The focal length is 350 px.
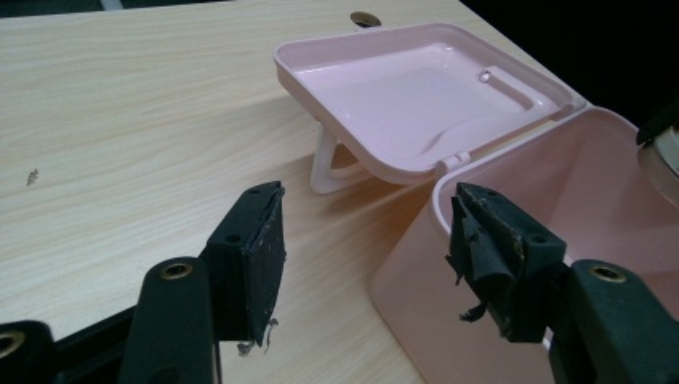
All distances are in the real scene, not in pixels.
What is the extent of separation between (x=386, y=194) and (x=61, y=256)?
261 millimetres

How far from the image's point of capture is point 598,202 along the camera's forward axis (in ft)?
0.980

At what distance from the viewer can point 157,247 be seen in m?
0.256

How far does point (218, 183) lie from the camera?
30.0 cm

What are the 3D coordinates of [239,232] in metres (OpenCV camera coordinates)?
(-0.021, 0.009, 0.075)

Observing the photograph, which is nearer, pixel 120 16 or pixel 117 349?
pixel 117 349

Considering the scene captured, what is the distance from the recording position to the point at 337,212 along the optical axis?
1.020 feet

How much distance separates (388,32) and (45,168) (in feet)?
1.015

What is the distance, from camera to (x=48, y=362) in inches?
2.22

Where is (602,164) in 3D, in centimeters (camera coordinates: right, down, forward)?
(22.1, -2.3, 28.6)

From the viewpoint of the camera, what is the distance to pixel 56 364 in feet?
0.190

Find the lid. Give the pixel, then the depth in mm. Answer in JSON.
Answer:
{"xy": [417, 88], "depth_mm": 299}

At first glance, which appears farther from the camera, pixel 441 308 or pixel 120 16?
pixel 120 16

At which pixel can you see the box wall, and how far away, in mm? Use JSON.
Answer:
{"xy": [417, 288], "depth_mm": 211}

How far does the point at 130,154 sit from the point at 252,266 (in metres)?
0.279

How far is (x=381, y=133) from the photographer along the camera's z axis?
0.809 ft

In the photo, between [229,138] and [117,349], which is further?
[229,138]

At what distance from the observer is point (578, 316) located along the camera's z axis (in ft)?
0.200

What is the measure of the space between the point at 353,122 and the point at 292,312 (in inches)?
5.70
